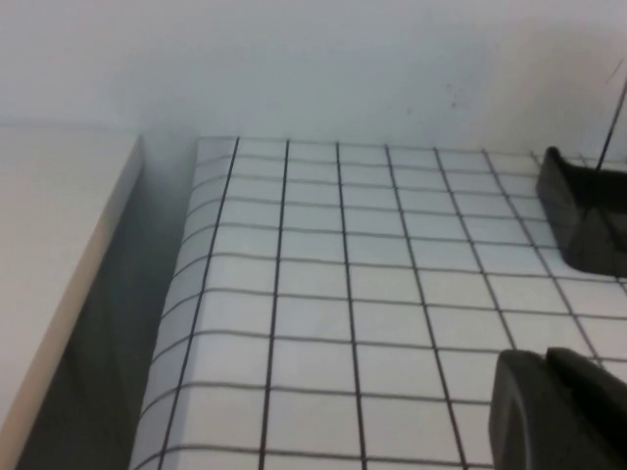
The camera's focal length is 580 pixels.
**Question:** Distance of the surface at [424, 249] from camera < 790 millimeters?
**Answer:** Yes.

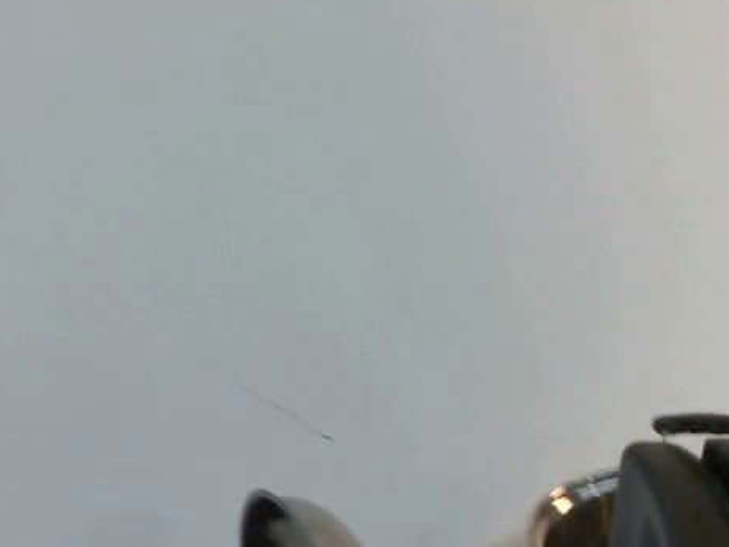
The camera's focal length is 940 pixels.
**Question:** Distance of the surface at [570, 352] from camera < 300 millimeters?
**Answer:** No.

